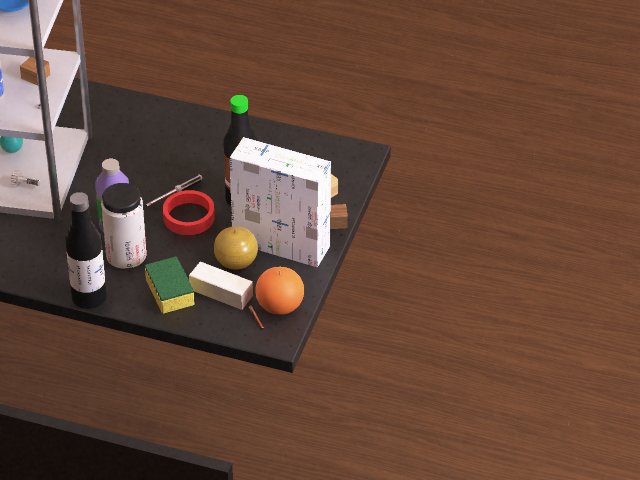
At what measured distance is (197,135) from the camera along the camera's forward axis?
151.30 inches

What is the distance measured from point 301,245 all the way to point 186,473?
1.866ft

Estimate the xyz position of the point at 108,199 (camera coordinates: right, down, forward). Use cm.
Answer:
(-36.1, -6.9, 349.6)

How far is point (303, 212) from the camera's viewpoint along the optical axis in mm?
3512

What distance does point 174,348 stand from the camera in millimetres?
4599

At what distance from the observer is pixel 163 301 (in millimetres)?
3487

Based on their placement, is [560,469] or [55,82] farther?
[560,469]

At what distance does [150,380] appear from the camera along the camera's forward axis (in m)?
4.529

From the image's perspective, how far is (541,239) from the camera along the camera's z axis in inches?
191.31

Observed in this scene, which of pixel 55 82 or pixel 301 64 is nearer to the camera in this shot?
pixel 55 82

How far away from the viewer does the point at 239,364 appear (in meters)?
4.565

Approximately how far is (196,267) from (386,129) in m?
1.684

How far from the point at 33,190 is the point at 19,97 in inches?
7.49

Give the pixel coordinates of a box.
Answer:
(282, 200)

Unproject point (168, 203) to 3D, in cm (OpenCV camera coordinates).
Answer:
(-27.2, -6.6, 367.3)

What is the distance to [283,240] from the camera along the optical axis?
357.8 cm

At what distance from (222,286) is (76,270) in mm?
251

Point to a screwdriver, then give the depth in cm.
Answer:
(179, 187), 372.1 cm

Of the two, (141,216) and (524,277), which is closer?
(141,216)
